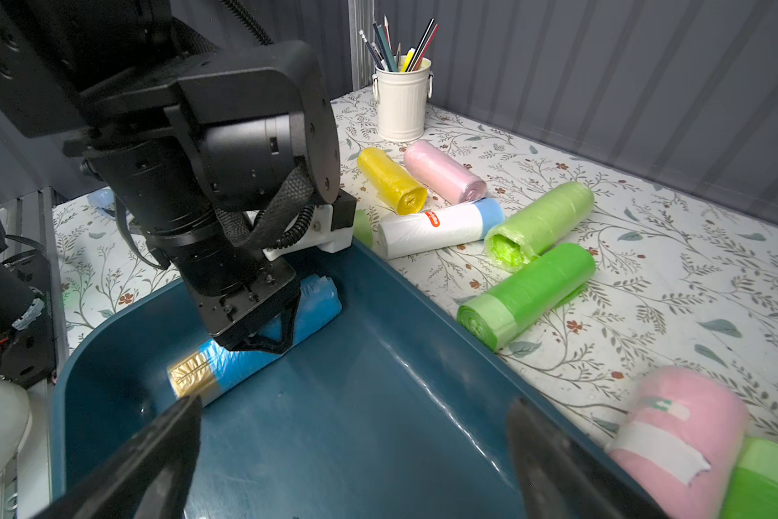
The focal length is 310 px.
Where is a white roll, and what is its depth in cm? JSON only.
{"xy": [429, 230], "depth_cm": 35.5}
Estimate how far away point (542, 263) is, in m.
0.309
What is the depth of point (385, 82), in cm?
52.3
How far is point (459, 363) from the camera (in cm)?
23.0
